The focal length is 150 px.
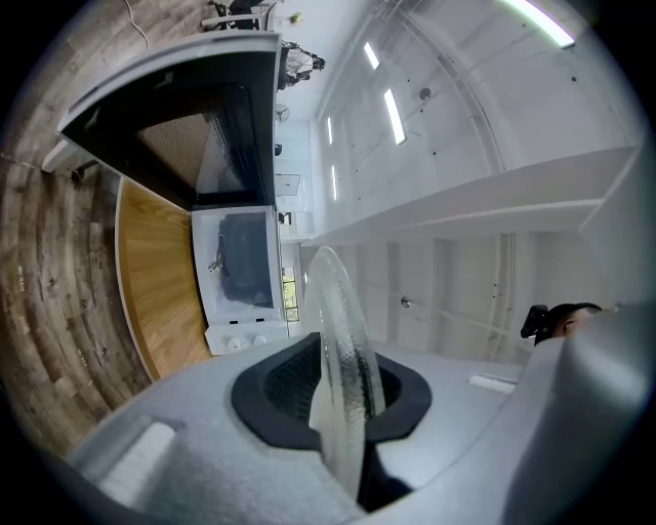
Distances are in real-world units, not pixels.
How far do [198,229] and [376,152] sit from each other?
3.827 m

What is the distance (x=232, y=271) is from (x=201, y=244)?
0.111 m

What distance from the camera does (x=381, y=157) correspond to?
2.909m

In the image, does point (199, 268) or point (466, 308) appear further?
point (466, 308)

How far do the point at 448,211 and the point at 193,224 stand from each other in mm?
1398

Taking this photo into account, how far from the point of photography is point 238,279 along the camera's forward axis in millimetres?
394

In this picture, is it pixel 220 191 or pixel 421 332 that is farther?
pixel 421 332

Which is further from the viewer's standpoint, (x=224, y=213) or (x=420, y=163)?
(x=420, y=163)

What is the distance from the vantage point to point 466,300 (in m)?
1.659

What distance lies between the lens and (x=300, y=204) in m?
4.976

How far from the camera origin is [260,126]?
0.129 meters

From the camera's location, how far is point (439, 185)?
6.633 feet

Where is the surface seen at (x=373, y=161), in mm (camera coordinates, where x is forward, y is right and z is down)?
(3153, 1053, -2258)

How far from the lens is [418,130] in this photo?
201.1 centimetres

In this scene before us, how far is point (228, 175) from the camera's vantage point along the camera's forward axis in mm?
224

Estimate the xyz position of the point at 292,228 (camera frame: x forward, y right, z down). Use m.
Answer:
(5.280, -1.240, -1.084)

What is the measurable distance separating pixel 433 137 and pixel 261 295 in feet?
10.427
